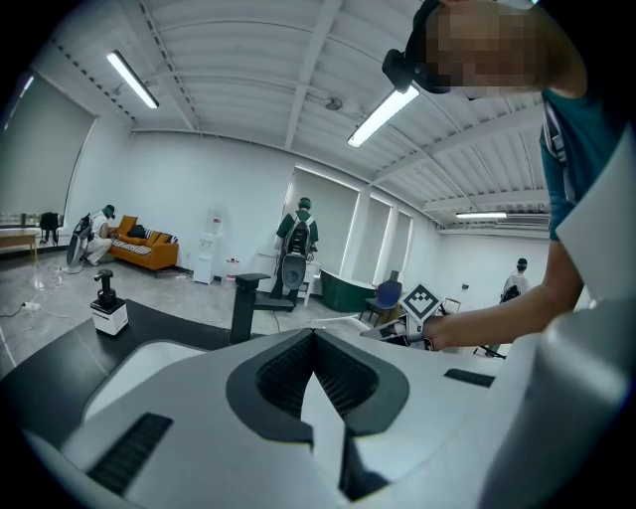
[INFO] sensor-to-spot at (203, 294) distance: 1.86 m
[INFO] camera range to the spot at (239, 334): 0.34 m
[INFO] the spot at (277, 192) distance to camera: 2.74 m
